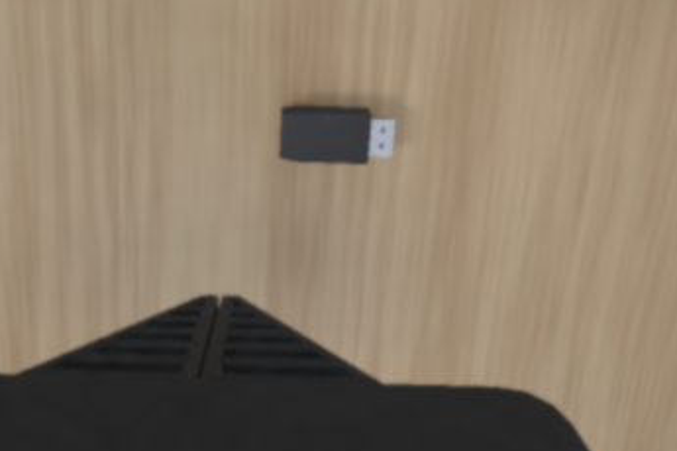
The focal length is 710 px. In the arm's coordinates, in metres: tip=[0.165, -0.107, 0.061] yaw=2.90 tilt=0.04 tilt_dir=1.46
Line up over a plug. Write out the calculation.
Plug: at (334, 134)
Going straight down, the gripper lands at: (239, 159)
Offset right in the picture ≈ 0.035 m
Offset up in the picture ≈ 0.014 m
Picture right, in the arm's axes = (cos(yaw), sin(yaw)) = (cos(2.90), sin(2.90)) = (-0.971, 0.239)
Picture up, in the arm's axes = (-sin(yaw), cos(yaw)) = (-0.239, -0.971)
Move = offset right * picture right + offset up * picture up = 0.035 * (-0.971, 0.239) + 0.014 * (-0.239, -0.971) = (-0.037, -0.005) m
Target = tip + move = (0.165, -0.107) + (-0.037, -0.005) = (0.128, -0.112) m
Length of the move = sqrt((-0.037)^2 + (-0.005)^2) = 0.037 m
Already lined up (within 0.02 m)? 0.037 >= 0.02, so no
